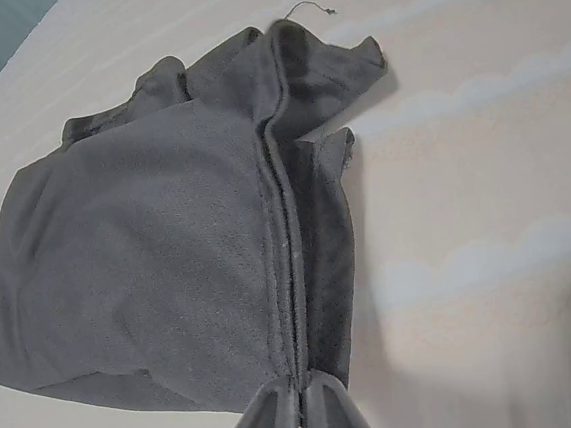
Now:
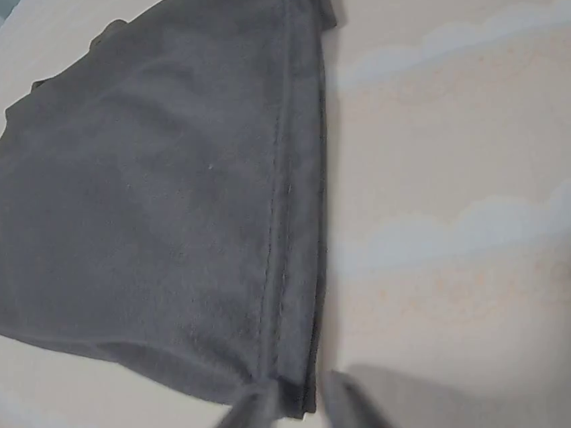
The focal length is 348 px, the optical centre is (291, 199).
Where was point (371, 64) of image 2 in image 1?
[473, 92]
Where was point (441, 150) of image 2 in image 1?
[558, 160]
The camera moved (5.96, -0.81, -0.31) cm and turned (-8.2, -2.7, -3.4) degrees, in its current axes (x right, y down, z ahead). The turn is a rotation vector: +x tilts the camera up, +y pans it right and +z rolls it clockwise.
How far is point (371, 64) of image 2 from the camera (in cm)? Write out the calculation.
In image 1: (473, 92)
Lens distortion: too large to triangulate
Estimated depth ≈ 13.5 cm
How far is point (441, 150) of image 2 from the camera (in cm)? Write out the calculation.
In image 1: (558, 160)
Lens distortion: too large to triangulate
Estimated depth ≈ 10.9 cm
